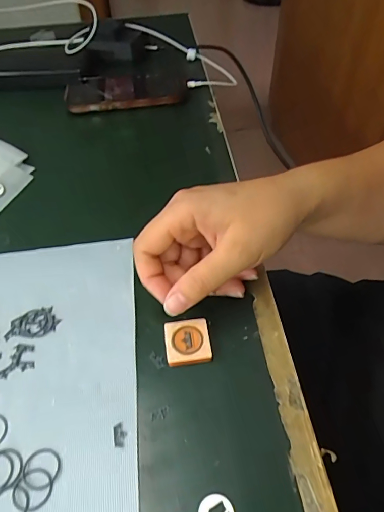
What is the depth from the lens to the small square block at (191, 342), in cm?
26.0
